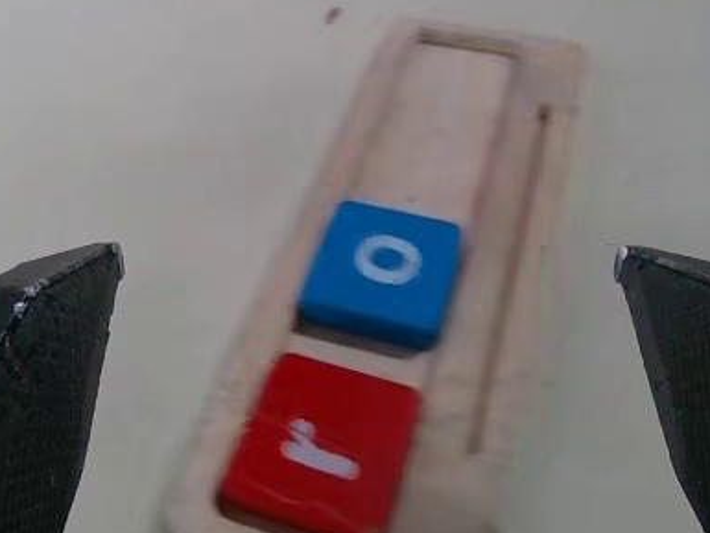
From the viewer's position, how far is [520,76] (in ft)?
0.70

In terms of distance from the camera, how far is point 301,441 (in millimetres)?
138

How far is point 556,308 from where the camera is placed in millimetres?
167

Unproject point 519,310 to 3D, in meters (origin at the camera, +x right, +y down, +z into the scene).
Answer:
(0.036, 0.010, 0.164)

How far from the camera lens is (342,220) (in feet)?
0.56

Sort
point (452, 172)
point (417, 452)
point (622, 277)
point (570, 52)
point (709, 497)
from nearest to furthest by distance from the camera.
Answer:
point (709, 497) < point (622, 277) < point (417, 452) < point (452, 172) < point (570, 52)

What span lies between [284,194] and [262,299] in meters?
0.04

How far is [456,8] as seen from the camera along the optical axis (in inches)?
9.55

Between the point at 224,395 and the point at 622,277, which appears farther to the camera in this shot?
the point at 224,395

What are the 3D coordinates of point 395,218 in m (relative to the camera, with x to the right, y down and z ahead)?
(0.009, -0.012, 0.173)

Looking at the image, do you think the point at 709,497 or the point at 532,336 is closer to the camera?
the point at 709,497

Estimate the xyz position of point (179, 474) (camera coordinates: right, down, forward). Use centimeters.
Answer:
(-3.4, 4.1, 14.3)

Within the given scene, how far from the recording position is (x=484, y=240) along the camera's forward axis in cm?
17.6

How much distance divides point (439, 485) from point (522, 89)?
0.12 meters

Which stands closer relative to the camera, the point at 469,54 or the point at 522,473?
the point at 522,473

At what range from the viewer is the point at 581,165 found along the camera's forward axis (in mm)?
196

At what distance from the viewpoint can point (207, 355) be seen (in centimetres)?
16.0

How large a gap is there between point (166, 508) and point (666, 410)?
0.09 meters

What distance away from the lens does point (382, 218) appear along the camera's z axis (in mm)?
173

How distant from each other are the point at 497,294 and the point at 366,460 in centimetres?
5.2

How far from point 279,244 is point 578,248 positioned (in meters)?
0.07

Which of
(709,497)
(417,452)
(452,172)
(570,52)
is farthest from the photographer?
(570,52)

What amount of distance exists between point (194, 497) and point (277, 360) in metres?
0.03
